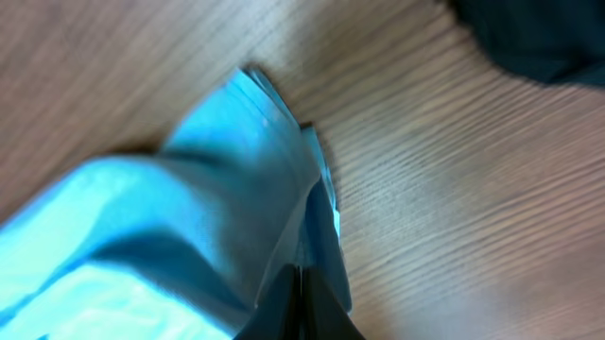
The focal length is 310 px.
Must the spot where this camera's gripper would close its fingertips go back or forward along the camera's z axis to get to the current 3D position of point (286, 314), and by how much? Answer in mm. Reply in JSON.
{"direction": "back", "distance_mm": 32}

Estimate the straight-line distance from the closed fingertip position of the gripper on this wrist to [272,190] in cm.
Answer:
12.8

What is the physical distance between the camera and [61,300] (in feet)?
0.862

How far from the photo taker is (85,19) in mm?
182

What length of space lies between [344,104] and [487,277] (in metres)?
0.215

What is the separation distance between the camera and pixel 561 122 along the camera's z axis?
0.208 metres

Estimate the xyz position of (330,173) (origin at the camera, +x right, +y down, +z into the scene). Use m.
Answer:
(0.023, 0.003, 0.229)

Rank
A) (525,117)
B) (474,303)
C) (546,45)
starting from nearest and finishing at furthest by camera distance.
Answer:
1. (546,45)
2. (525,117)
3. (474,303)

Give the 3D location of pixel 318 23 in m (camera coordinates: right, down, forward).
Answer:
(0.011, -0.086, 0.181)

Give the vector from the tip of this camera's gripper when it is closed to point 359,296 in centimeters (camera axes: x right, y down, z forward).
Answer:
(5.8, 8.8, 19.9)

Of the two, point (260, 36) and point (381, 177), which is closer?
point (260, 36)

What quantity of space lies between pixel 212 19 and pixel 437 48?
13.7 cm

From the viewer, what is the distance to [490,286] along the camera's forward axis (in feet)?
0.937

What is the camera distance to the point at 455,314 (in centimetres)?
30.5

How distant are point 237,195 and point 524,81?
0.673 feet

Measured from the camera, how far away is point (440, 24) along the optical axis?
18.0 cm

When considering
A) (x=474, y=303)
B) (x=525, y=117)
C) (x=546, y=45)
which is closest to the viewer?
(x=546, y=45)

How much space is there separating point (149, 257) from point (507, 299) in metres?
0.327

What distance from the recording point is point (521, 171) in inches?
8.90

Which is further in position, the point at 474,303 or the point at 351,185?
the point at 474,303

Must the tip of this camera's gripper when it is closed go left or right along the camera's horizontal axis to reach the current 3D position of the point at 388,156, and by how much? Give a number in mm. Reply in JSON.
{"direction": "right", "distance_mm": 65}

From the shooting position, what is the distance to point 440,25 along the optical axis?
18.0 centimetres

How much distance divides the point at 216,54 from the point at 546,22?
19.3 centimetres

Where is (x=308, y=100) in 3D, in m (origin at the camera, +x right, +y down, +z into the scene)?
(0.006, -0.045, 0.203)

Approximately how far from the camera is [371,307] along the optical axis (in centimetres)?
30.2

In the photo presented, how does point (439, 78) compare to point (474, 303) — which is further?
point (474, 303)

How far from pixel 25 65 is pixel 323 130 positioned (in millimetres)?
198
